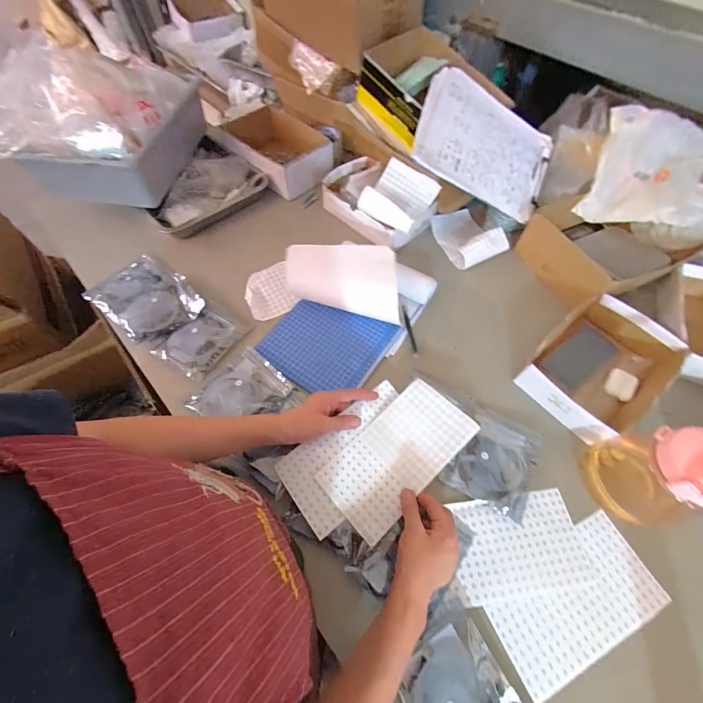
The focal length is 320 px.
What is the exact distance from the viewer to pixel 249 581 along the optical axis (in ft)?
0.799

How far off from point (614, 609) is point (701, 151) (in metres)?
0.868

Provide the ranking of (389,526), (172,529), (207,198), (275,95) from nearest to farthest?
(172,529) → (389,526) → (207,198) → (275,95)

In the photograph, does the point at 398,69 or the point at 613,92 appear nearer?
the point at 613,92

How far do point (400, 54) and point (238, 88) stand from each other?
0.649 metres

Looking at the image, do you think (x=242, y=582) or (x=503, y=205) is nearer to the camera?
(x=242, y=582)

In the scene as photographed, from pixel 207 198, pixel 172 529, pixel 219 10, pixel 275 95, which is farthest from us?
pixel 219 10

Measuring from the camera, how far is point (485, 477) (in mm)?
500

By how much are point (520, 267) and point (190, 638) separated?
0.721 meters

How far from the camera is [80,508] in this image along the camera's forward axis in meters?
0.199

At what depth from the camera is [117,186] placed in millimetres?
680

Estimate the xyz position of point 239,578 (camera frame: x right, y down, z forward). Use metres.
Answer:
(-0.082, 0.165, 0.236)

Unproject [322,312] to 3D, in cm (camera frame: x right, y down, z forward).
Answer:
(-5.8, -7.8, 64.9)

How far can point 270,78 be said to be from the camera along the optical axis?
973 millimetres

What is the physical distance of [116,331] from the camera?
616 millimetres

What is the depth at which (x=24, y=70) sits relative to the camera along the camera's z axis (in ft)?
2.060

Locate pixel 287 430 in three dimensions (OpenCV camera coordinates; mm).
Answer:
(-94, 116, 474)

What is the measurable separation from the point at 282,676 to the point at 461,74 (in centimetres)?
91.5

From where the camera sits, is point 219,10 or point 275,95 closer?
point 275,95

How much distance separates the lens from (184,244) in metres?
0.758

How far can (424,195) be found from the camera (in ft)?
2.347

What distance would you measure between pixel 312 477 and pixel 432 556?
0.619 feet

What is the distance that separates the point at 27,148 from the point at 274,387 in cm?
67.3
